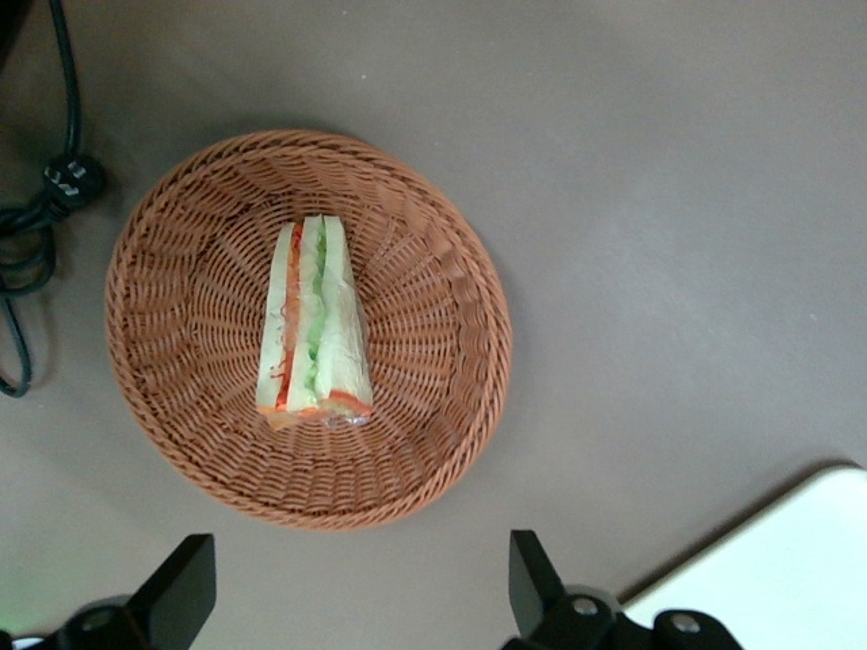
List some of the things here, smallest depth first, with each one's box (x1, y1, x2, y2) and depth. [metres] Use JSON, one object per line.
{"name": "wrapped sandwich", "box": [256, 215, 373, 429], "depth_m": 0.307}
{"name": "black power cable", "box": [0, 0, 104, 398], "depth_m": 0.381}
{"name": "brown wicker basket", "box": [106, 130, 512, 529], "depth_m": 0.405}
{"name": "white board", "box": [625, 467, 867, 650], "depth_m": 0.436}

